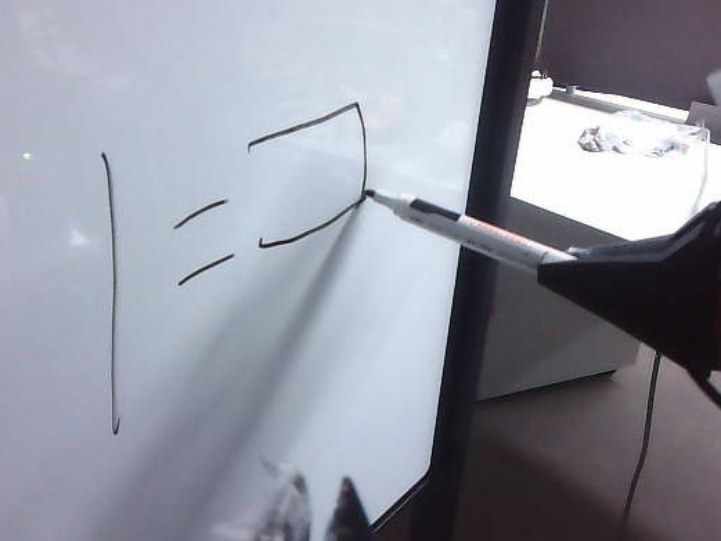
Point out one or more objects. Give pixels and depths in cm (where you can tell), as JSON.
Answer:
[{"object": "white desk", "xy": [617, 181], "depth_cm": 103.4}, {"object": "dangling cable", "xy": [646, 431]}]

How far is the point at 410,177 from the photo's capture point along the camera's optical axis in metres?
0.387

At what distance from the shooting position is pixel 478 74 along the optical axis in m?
0.404

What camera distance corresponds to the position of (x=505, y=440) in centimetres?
156.1

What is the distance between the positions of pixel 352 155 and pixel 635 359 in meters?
1.711

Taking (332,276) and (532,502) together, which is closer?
(332,276)

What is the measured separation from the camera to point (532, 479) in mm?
1454

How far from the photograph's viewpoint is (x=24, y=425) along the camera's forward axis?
249 millimetres

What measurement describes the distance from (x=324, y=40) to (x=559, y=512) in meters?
1.335

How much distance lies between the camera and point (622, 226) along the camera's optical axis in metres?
0.887

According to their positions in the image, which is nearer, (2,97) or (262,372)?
(2,97)

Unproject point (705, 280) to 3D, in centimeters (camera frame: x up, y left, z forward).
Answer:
(-0.4, -13.9, 25.2)

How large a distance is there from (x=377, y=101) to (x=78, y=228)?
17.0 centimetres

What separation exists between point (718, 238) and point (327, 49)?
0.191 metres

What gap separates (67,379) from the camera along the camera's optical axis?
0.256m

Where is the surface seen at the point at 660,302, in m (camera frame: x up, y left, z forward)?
(-0.014, -0.128, 0.266)

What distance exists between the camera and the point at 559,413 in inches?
65.10

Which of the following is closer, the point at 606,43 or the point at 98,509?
the point at 98,509
